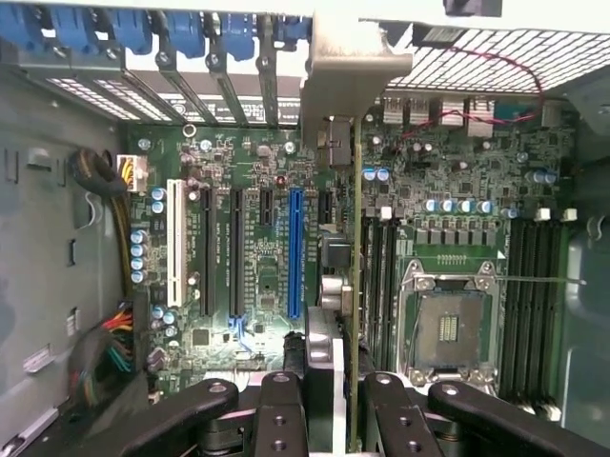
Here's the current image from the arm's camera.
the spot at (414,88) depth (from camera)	0.227 m
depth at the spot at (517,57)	0.167 m
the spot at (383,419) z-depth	0.086 m
